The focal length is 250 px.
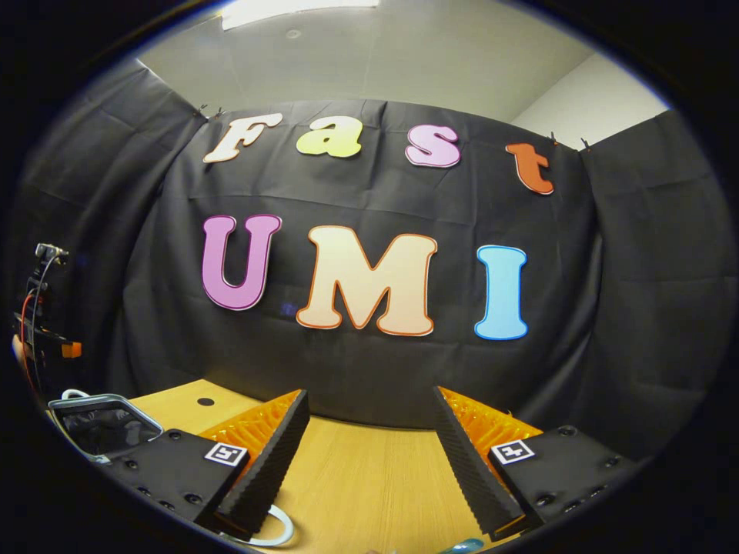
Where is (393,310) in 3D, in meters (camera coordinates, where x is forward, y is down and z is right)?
(0.665, 0.103, 0.066)

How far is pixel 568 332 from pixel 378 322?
0.68 m

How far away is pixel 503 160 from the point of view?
76.1 centimetres

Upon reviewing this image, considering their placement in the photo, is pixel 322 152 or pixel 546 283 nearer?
pixel 546 283

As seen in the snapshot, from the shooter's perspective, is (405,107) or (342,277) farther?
(405,107)

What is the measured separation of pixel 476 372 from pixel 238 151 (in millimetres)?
1223

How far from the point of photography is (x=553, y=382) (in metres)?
0.65

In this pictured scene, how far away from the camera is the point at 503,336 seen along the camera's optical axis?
64.1 centimetres

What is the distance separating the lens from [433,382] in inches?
24.79

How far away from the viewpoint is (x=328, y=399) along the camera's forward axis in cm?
63.4

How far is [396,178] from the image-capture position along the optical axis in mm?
756

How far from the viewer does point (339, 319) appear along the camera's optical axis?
65.5 cm

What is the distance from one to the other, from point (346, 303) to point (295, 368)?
0.27 metres

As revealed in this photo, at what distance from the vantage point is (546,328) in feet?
2.10

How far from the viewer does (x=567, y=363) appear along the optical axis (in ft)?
2.13

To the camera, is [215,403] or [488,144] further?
[488,144]

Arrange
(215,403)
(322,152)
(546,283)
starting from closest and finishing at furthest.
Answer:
(215,403), (546,283), (322,152)

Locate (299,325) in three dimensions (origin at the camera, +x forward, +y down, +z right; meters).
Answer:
(0.650, 0.149, -0.191)

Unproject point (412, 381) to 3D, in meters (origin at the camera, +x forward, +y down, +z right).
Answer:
(0.632, 0.331, 0.122)

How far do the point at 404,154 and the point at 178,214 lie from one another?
855 mm

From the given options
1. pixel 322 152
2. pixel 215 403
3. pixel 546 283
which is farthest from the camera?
pixel 322 152

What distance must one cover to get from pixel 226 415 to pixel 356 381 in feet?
1.34

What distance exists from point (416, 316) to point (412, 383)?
0.22 metres
